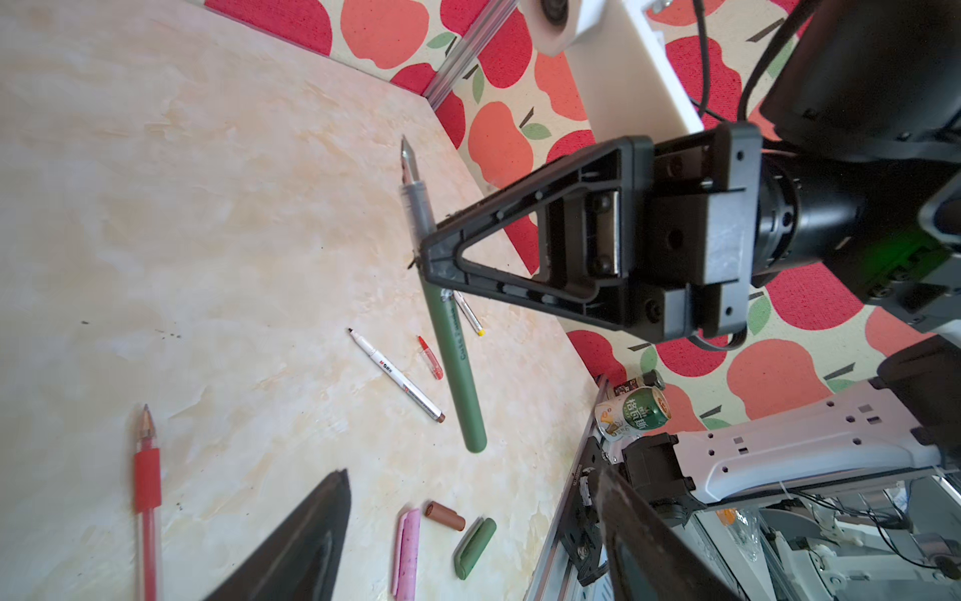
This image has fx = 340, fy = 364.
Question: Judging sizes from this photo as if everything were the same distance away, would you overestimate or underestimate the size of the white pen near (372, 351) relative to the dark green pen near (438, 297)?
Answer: underestimate

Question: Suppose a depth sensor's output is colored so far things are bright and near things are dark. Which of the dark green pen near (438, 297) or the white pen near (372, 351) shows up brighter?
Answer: the white pen

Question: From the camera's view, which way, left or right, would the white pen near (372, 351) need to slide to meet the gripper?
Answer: right

